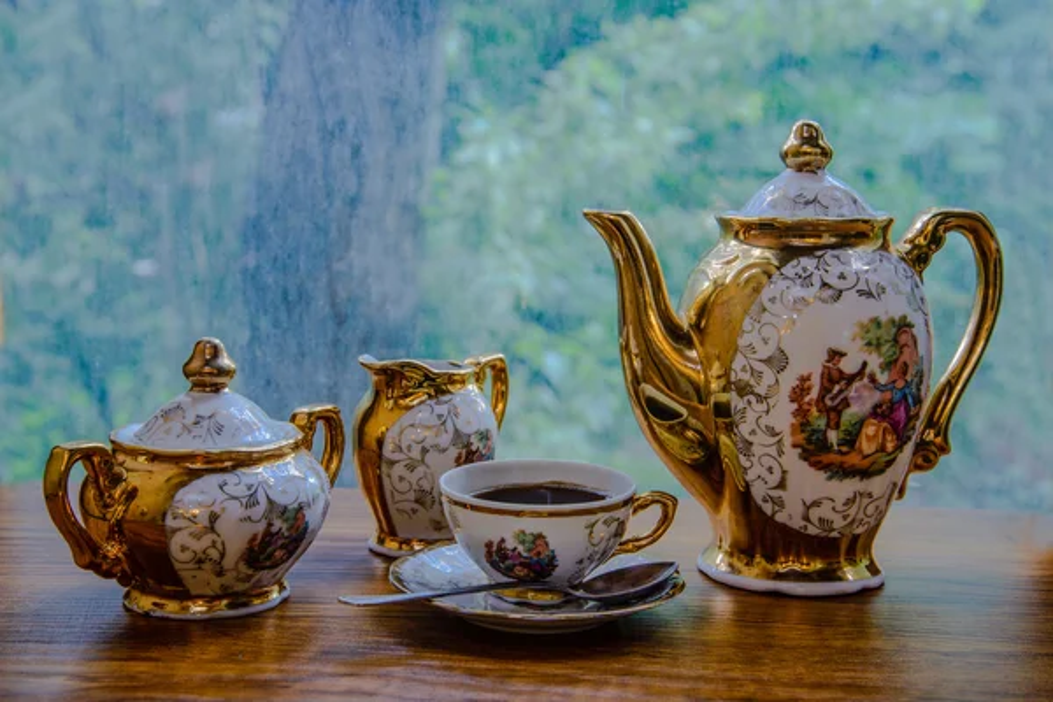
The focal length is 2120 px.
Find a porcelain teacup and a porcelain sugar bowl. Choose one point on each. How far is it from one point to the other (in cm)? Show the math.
Porcelain teacup: pixel (546, 523), depth ≈ 85.7 cm
Porcelain sugar bowl: pixel (199, 497), depth ≈ 86.2 cm
Difference in the image plane ≈ 14.1 cm
Depth difference = 86.2 - 85.7 = 0.5 cm
Distance = √(difference in the image plane² + depth difference²) = √(14.1² + 0.5²) = 14.1 cm
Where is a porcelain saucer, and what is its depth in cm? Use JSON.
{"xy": [511, 615], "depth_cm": 84.8}
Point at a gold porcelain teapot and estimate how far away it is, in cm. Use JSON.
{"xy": [795, 371], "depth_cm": 89.4}
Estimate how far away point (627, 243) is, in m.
0.946
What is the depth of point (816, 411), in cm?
89.5
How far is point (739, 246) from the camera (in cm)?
92.7
